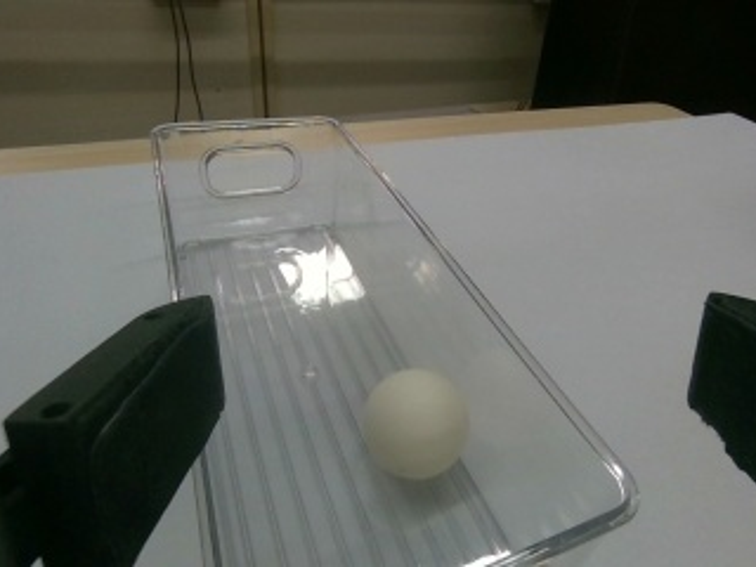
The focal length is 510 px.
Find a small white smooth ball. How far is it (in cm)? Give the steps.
Location: (416, 419)
Edges: (416, 369), (416, 478)
Size in the image = 478 - 369 = 109 px
True size ≈ 3.9 cm
Depth = focal length · true size / size in the image = 510 · 3.9 / 109 = 18.2 cm
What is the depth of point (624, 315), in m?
0.294
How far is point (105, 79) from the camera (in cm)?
128.2
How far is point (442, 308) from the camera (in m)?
0.210
